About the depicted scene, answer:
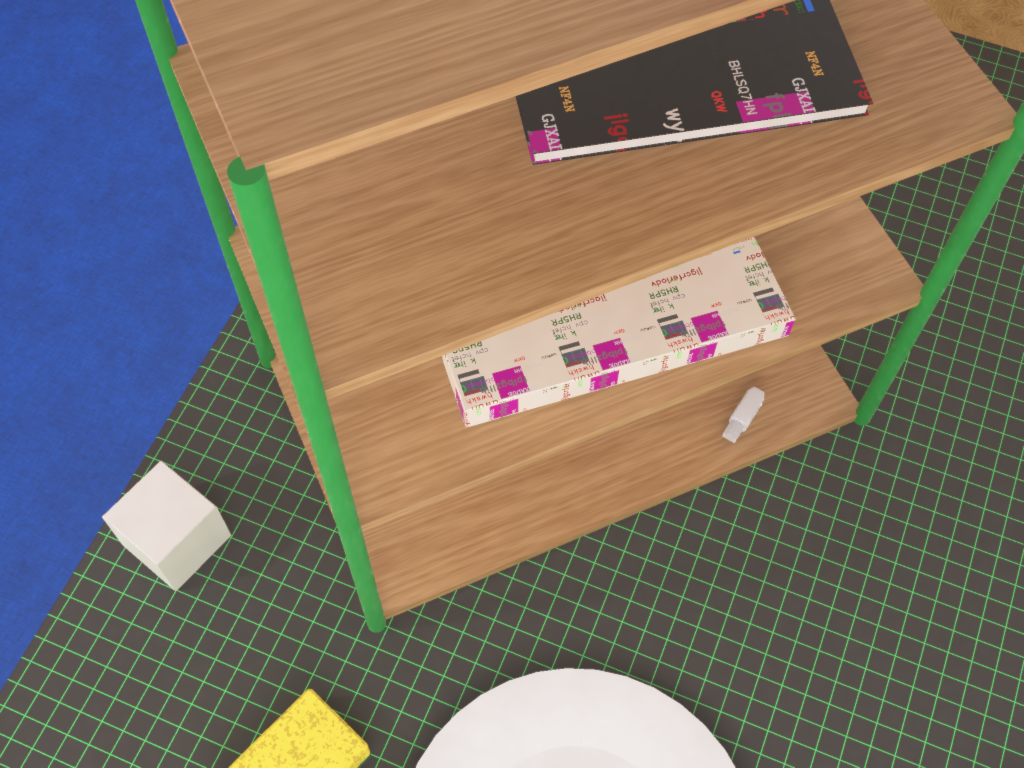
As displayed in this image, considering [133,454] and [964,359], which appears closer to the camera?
[964,359]

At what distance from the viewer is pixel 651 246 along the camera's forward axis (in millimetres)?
680

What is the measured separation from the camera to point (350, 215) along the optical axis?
0.688 meters

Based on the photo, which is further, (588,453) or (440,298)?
(588,453)

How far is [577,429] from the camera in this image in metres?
0.831

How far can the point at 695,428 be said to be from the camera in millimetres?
1036

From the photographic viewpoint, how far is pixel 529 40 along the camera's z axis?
0.506m

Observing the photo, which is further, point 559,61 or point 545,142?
point 545,142

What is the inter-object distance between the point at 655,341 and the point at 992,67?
623mm

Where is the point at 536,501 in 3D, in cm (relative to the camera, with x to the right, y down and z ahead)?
(2.0, 9.4, 100.4)

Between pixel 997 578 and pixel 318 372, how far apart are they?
2.057ft

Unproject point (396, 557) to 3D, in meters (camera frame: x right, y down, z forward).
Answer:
(-0.090, 0.136, 0.980)

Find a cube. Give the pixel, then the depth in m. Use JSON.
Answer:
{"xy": [167, 525], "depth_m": 0.938}

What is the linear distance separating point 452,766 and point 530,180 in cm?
44.2

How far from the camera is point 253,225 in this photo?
1.618ft

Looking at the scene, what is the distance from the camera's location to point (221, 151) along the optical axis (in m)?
0.709

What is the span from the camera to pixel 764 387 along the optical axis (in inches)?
41.51

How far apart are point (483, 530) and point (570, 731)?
0.170m
